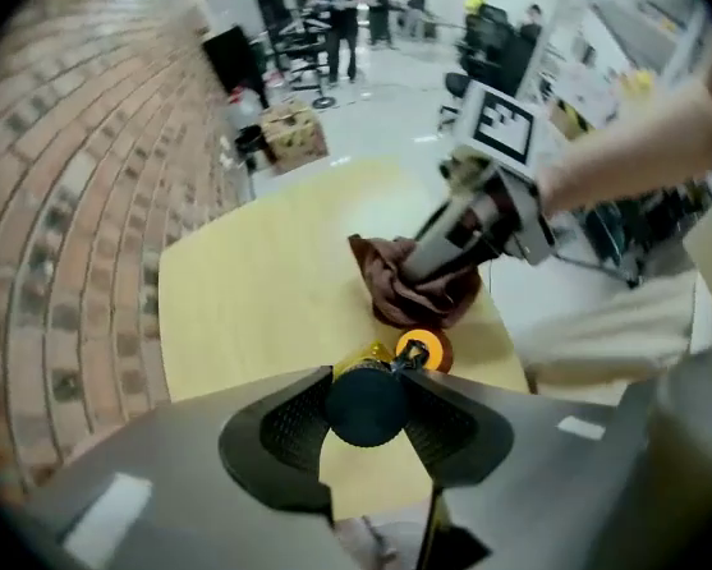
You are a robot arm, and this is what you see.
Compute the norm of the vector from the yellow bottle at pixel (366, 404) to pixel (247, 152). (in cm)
175.5 centimeters or so.
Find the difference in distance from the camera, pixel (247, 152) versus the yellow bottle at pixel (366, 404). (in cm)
110.8 centimeters farther.
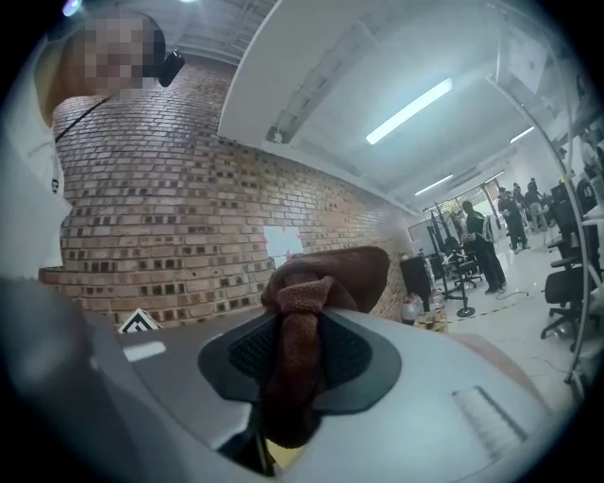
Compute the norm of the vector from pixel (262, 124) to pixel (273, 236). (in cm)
93.7 centimeters or so.
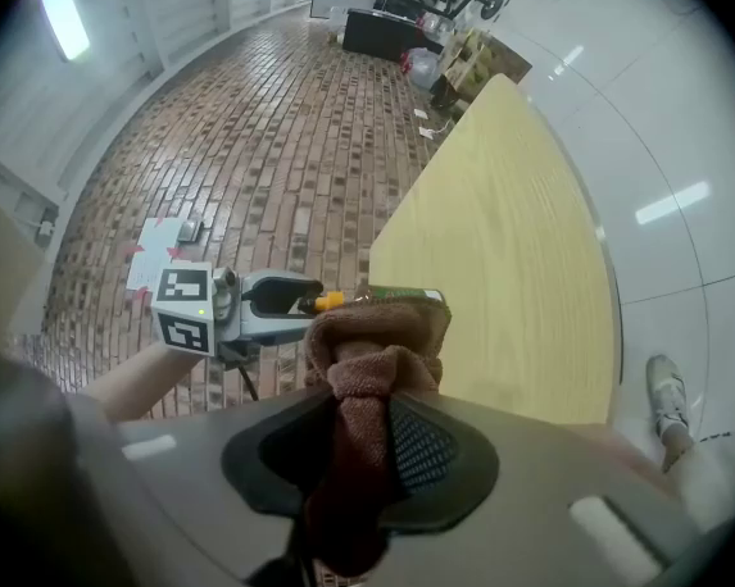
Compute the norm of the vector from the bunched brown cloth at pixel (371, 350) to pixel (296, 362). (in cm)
55.4 centimeters or so.
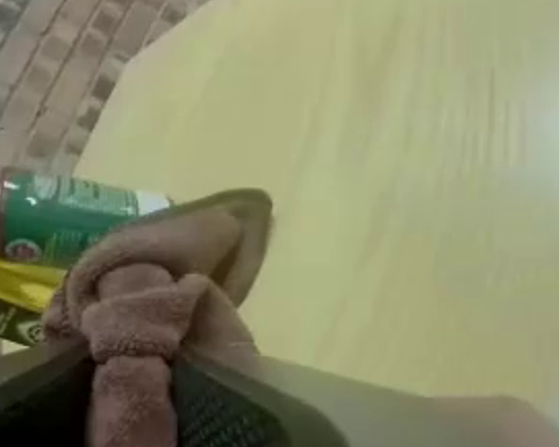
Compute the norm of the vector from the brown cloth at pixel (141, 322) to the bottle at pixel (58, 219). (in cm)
7.4 centimeters or so.
